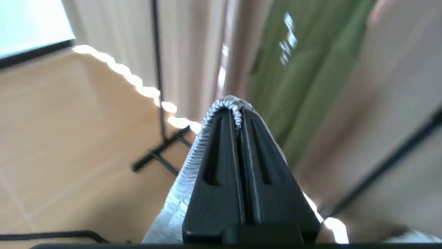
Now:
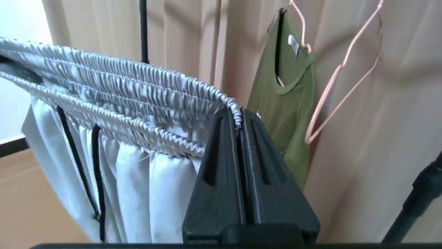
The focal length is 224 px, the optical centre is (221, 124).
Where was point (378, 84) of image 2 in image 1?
out of view
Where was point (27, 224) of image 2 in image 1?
[52, 129]
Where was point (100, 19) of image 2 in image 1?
out of view
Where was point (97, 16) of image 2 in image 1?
out of view
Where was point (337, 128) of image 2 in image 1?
[377, 41]
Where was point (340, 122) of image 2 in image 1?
[382, 32]
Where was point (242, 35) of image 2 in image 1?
out of view
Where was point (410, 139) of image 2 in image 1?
out of view
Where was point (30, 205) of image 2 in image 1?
[51, 113]
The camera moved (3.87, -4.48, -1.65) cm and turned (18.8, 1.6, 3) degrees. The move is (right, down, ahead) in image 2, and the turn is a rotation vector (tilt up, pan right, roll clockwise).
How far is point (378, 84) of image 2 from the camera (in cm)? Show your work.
Same point in image 1: out of view, so can't triangulate
Estimated depth: about 48.8 cm
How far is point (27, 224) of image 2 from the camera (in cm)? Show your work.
Same point in image 1: (52, 129)
Lens distortion: too large to triangulate
Estimated depth: about 101.3 cm
